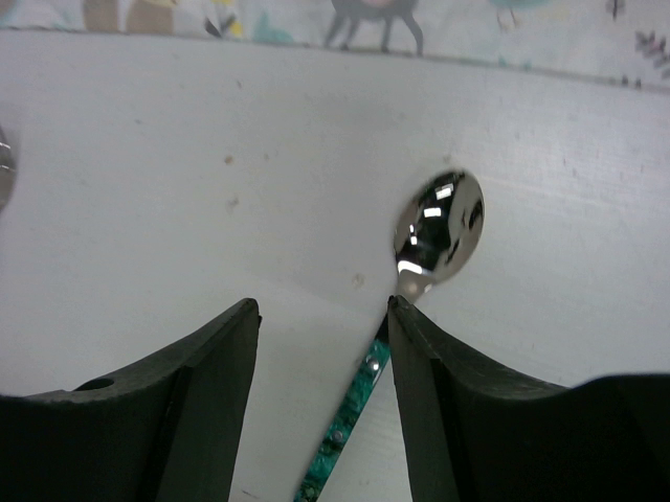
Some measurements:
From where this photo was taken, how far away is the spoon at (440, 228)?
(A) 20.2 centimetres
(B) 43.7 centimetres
(A)
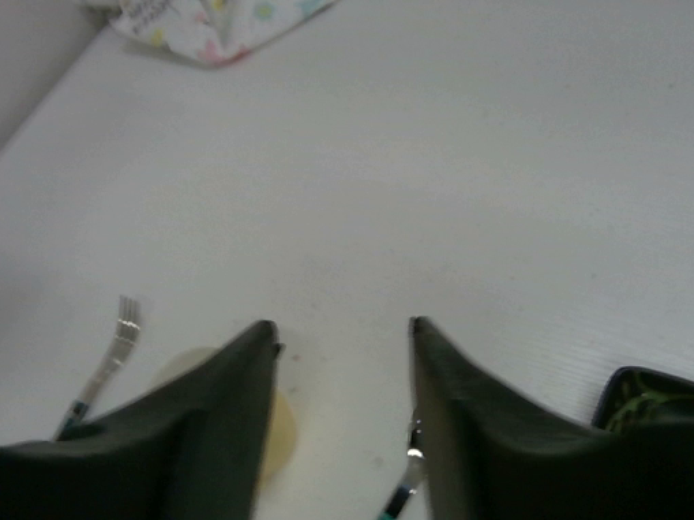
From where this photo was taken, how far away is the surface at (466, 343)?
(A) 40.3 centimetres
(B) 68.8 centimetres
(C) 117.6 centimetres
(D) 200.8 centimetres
(A)
